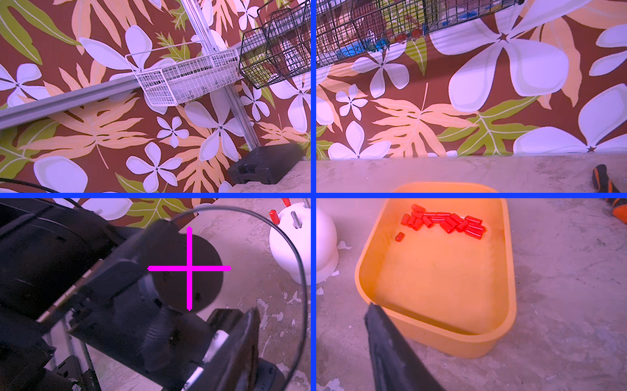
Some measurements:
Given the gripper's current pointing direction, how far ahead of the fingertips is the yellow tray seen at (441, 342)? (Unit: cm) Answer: 7.8cm.
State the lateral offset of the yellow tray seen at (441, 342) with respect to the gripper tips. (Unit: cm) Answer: Right by 13.2cm.
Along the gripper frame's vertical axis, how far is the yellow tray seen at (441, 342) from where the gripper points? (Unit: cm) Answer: Down by 14.1cm.
